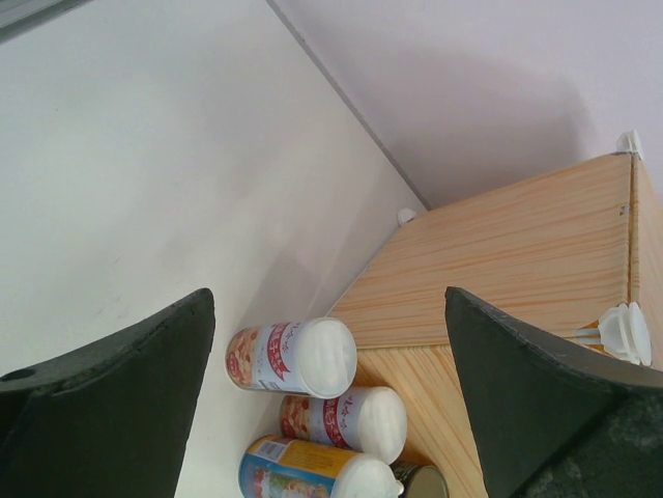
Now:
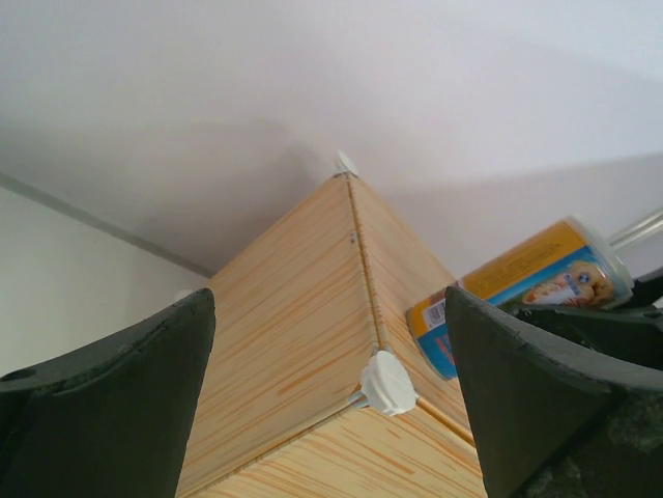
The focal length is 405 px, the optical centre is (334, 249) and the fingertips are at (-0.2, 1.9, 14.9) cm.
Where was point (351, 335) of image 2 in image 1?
[596, 286]
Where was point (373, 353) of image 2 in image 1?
[619, 305]
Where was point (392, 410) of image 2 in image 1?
[627, 353]
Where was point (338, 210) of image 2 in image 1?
[611, 183]
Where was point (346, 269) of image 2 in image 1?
[606, 233]
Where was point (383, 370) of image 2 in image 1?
[634, 318]
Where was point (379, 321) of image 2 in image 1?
[635, 284]
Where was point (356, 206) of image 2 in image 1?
[636, 186]
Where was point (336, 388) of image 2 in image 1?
[563, 320]
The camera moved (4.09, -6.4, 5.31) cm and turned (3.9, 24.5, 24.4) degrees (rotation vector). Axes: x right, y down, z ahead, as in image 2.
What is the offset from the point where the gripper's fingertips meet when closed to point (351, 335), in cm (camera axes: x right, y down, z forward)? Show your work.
Same point in image 1: (596, 286)
Lens distortion: small
With the camera's turn undone = (596, 286) rotated by (-3.9, -24.5, -24.4) degrees = (397, 244)
Disparity in y = 244 - 335 = -91 px
Pixels from centre = 244 - 249 = -5 px
Depth = (focal length * move down - pixels from centre * move ahead) / disparity = (405 * (-6.4) - (-5) * 5.31) / (-91) = (-2592 - (-26.55)) / (-91) = -2565.45 / (-91) = 28.2 cm
Right of the camera = (x - centre x) * depth / focal length = (351 - 334) * 28.2 / 405 = 1.2 cm
Down from the camera = (y - centre y) * depth / focal length = (335 - 249) * 28.2 / 405 = 6.0 cm
Offset = (right, down, depth) - fingertips = (1.2, 6.0, 28.2) - (-0.2, 1.9, 14.9) = (1.4, 4.1, 13.3) cm
Between the fingers? no
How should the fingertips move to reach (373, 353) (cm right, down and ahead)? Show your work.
Same point in image 1: (619, 305)
Lens distortion: small
With the camera's turn undone = (619, 305) rotated by (-3.9, -24.5, -24.4) degrees = (418, 251)
Disparity in y = 251 - 353 = -102 px
Pixels from centre = 251 - 249 = 2 px
Depth = (focal length * move down - pixels from centre * move ahead) / disparity = (405 * (-6.4) - 2 * 5.31) / (-102) = (-2592 - 10.62) / (-102) = -2602.62 / (-102) = 25.5 cm
Right of the camera = (x - centre x) * depth / focal length = (373 - 334) * 25.5 / 405 = 2.5 cm
Down from the camera = (y - centre y) * depth / focal length = (353 - 249) * 25.5 / 405 = 6.5 cm
Offset = (right, down, depth) - fingertips = (2.5, 6.5, 25.5) - (-0.2, 1.9, 14.9) = (2.7, 4.6, 10.6) cm
Between the fingers? no
